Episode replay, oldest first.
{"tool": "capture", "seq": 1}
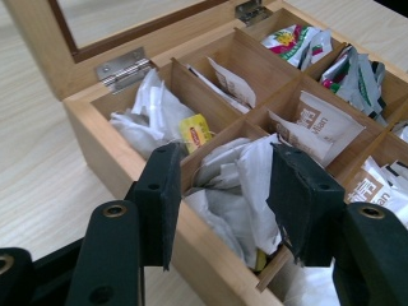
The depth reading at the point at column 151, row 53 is one hundred ninety-nine millimetres.
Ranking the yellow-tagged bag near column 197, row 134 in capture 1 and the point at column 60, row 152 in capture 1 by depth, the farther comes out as the point at column 60, row 152 in capture 1.
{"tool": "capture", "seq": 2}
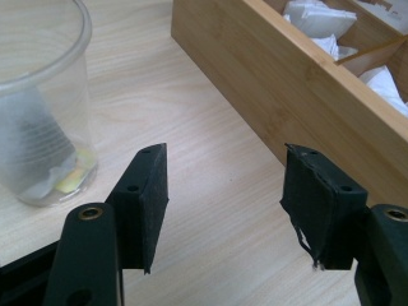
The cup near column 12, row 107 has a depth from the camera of eighty-six millimetres.
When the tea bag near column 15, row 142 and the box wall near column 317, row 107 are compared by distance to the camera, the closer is the tea bag.
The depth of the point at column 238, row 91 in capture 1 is two hundred thirty-two millimetres.
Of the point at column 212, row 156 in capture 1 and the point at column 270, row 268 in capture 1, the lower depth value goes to the point at column 270, row 268 in capture 1.
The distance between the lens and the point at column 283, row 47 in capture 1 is two hundred fifty-five millimetres.
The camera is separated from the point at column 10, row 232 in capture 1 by one hundred ninety-two millimetres.
